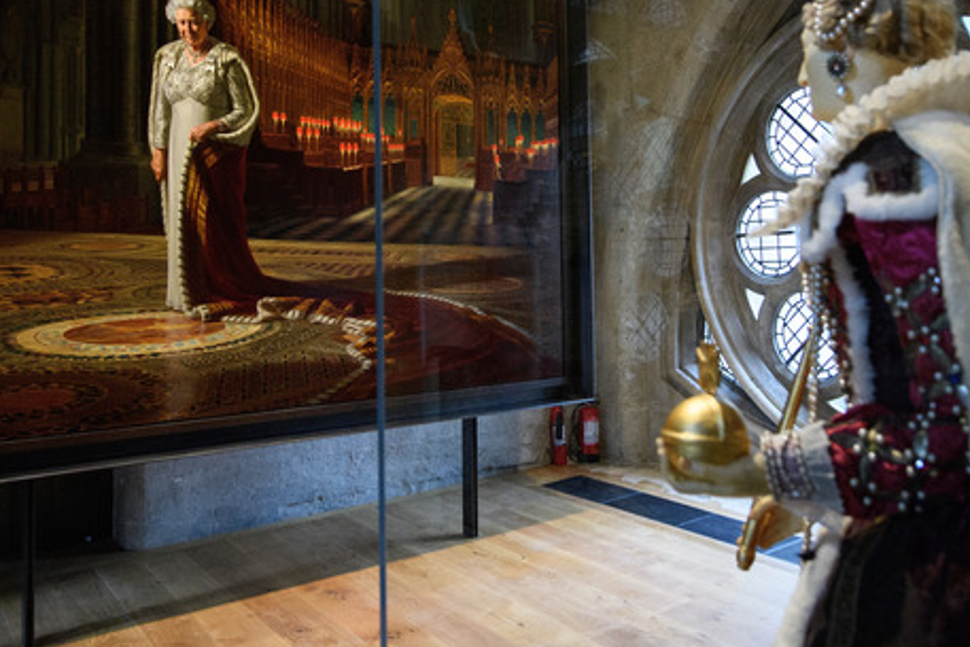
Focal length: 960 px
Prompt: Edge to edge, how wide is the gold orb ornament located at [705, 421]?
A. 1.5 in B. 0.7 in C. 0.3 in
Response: A

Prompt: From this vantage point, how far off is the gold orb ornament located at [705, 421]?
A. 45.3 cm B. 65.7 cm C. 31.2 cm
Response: A

